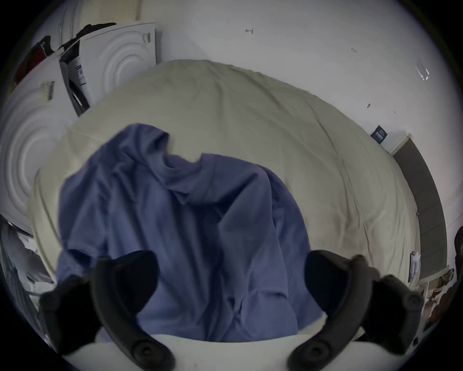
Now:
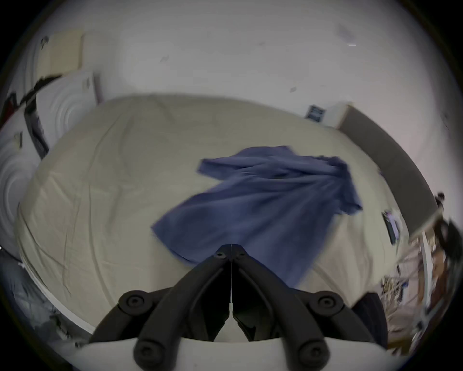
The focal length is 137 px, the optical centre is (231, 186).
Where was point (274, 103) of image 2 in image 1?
[347, 114]
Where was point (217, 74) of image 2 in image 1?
[300, 69]
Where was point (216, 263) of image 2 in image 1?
on the gripper
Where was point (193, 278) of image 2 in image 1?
on the gripper
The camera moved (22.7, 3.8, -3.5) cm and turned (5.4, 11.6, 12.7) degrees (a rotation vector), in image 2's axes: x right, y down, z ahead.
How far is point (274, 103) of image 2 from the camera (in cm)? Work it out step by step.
Match in image 1: (347, 114)
Lens distortion: too large to triangulate
Depth ~ 90.7 cm
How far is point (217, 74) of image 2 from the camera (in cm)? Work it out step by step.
Match in image 1: (300, 69)
Lens distortion: too large to triangulate
Depth ~ 73.1 cm
